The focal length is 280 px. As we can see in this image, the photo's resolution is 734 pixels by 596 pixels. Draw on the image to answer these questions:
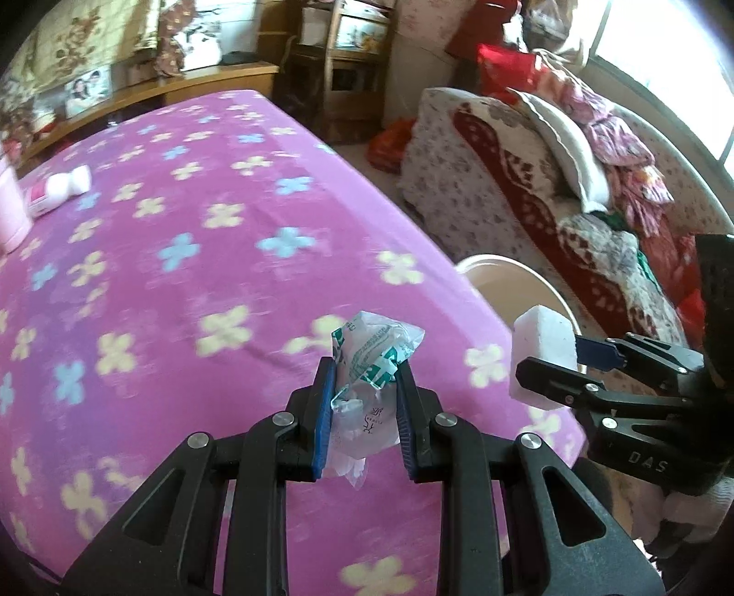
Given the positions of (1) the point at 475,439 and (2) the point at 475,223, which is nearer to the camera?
(1) the point at 475,439

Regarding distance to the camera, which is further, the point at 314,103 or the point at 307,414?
the point at 314,103

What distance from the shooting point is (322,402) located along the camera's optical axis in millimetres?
91

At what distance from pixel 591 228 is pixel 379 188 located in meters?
0.819

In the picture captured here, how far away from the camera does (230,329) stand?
6.85 inches

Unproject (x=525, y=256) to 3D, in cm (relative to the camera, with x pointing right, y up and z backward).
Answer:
(42.4, 11.4, -64.6)

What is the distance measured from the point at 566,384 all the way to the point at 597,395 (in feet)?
0.074

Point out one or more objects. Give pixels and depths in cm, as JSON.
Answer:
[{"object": "block", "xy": [544, 353], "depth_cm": 13.6}, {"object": "pink flowered tablecloth", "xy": [183, 284], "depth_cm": 18.4}, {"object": "bin", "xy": [492, 266], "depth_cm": 42.3}]

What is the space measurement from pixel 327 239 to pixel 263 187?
0.104 metres

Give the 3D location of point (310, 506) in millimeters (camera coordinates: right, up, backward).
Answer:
(-29, -113, -122)

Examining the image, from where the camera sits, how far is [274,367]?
0.166 metres

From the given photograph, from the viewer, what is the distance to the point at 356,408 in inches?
4.23

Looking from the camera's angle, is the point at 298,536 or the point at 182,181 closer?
the point at 298,536

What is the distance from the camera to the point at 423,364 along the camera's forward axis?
0.189 meters

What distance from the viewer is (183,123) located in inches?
14.06

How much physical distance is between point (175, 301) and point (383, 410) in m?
0.165

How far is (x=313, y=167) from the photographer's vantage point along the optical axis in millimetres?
310

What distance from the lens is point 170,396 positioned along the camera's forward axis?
0.138 m
